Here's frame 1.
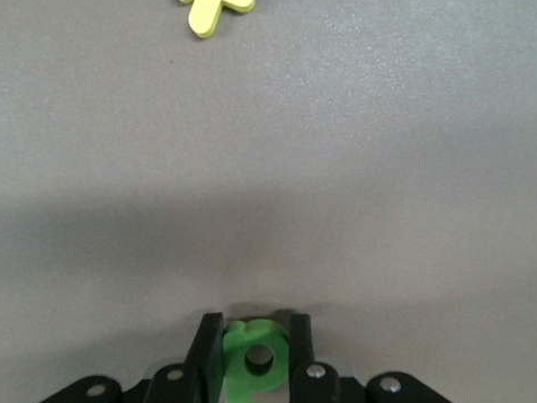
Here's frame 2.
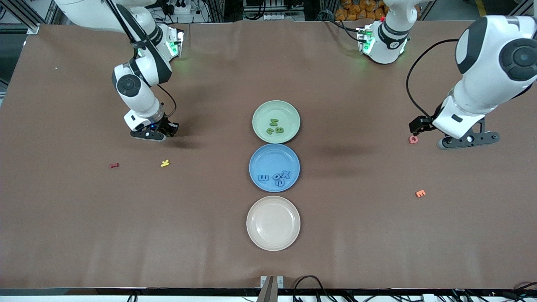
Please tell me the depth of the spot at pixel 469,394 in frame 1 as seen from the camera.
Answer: 6.8 inches from the camera.
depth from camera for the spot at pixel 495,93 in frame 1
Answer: 6.1 inches.
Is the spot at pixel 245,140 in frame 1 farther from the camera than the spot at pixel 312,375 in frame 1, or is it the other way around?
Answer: The spot at pixel 245,140 in frame 1, by depth.
